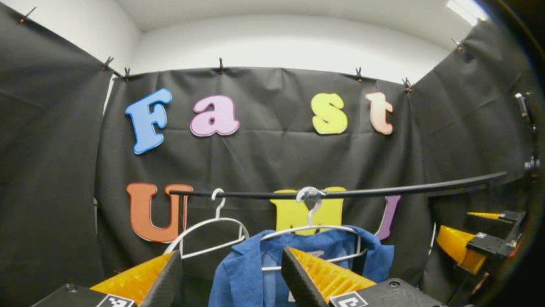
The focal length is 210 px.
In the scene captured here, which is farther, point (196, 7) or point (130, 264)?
point (196, 7)

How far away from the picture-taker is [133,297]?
0.06m

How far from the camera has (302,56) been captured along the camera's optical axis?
173.0 centimetres

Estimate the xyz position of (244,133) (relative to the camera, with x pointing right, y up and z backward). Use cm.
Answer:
(-12.2, 10.0, -89.6)

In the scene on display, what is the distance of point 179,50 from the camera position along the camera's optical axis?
1.75 meters

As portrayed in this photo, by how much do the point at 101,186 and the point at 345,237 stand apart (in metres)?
0.96

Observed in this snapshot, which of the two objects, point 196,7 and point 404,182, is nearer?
point 404,182

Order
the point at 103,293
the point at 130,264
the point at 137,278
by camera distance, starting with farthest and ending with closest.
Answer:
the point at 130,264 > the point at 137,278 > the point at 103,293

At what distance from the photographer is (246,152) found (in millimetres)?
872

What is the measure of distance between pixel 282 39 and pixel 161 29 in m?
1.51

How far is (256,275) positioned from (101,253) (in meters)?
0.86

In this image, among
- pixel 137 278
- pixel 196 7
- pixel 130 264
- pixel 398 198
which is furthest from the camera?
pixel 196 7

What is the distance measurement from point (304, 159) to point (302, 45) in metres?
1.55

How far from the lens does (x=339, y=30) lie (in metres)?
1.87

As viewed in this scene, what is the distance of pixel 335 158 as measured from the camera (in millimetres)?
918

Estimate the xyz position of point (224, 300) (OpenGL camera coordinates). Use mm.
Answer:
(-72, -312, -287)

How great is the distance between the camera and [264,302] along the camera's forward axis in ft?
1.01

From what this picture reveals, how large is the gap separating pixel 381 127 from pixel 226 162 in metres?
0.80

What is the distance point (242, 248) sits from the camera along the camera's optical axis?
0.34m

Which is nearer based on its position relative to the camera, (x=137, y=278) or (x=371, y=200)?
(x=137, y=278)

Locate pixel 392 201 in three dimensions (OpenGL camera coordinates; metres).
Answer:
(0.604, -0.251, -0.872)

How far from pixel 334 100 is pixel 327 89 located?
0.09 meters

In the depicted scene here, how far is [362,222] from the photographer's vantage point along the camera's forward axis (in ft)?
2.76
